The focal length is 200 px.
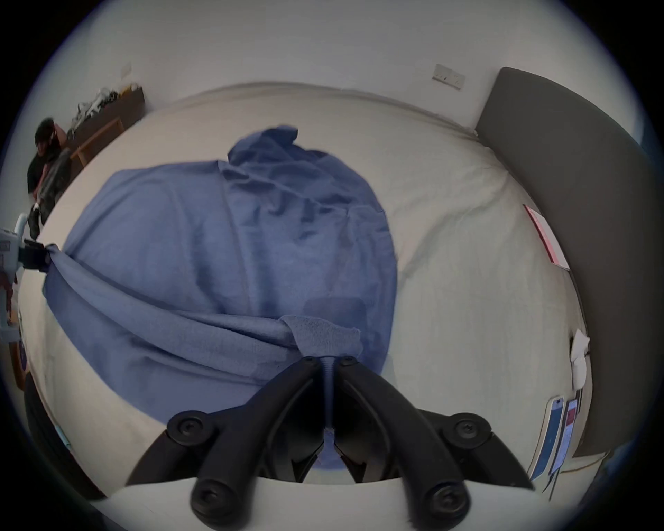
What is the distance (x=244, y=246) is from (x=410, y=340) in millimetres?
183

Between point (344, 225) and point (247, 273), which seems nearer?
point (247, 273)

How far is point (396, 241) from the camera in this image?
0.743ft

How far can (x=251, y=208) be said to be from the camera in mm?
199

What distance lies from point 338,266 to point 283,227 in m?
0.071

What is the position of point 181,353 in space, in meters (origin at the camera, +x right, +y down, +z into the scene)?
(-0.122, 0.071, 0.118)

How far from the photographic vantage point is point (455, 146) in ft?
1.618

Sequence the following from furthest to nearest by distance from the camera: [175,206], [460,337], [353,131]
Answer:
[353,131], [175,206], [460,337]

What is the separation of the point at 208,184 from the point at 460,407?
0.406 metres

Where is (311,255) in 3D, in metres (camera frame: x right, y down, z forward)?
(-0.020, -0.010, 0.189)

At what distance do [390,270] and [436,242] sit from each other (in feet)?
0.324

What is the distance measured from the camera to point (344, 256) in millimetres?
190

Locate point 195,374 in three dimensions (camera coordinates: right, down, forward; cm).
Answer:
(-11.4, 9.0, 12.0)

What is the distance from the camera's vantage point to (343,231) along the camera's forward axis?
20.7 cm

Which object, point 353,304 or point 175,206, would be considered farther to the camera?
point 175,206

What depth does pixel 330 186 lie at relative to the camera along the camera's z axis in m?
0.237

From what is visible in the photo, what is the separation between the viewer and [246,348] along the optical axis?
129mm

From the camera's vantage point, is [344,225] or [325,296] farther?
[344,225]

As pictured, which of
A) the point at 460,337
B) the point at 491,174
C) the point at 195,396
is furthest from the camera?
the point at 491,174

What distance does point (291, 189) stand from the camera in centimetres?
21.7

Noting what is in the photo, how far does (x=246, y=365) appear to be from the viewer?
0.126 meters

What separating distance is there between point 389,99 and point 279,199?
1.006 m

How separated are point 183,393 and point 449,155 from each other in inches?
26.91
